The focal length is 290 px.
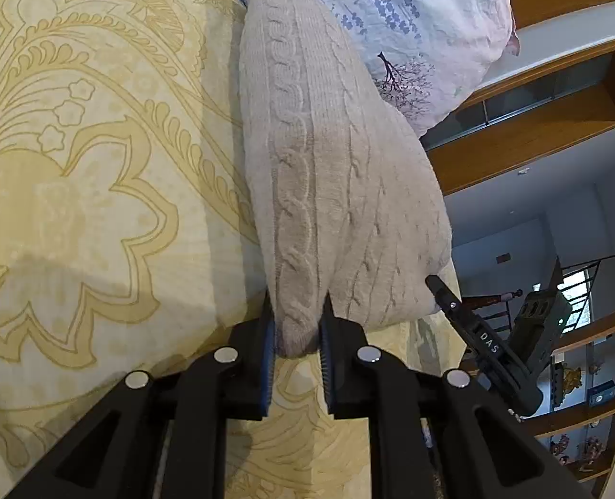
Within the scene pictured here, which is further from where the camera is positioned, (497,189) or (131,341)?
(497,189)

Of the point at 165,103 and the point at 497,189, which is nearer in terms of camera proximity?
the point at 165,103

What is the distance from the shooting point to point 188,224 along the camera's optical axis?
0.103 meters

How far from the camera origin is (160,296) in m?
0.086

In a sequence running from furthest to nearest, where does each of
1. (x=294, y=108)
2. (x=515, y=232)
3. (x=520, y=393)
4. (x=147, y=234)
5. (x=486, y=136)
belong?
(x=515, y=232) → (x=486, y=136) → (x=520, y=393) → (x=294, y=108) → (x=147, y=234)

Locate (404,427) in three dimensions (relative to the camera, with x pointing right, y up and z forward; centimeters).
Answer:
(2.2, -4.0, 5.4)

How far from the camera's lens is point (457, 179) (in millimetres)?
1520

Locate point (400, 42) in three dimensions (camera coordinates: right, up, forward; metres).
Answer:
(0.103, 0.222, 0.247)

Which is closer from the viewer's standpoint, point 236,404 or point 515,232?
point 236,404

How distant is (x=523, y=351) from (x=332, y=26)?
305 mm

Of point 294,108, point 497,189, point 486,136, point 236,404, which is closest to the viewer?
point 236,404

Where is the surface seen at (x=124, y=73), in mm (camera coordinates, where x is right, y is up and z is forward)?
(-77, 73, 89)

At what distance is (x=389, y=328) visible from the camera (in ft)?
0.708

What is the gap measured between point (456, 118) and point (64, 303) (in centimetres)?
175.6

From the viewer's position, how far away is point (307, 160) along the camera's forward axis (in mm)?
108

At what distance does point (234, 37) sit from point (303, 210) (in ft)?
0.480

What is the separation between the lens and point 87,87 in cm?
7.4

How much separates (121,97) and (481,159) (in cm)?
177.8

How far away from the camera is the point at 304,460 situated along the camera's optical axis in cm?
11.4

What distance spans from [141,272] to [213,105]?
0.301ft

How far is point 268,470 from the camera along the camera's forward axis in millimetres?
98

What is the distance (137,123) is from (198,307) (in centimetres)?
7.4

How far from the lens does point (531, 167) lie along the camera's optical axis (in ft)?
4.343
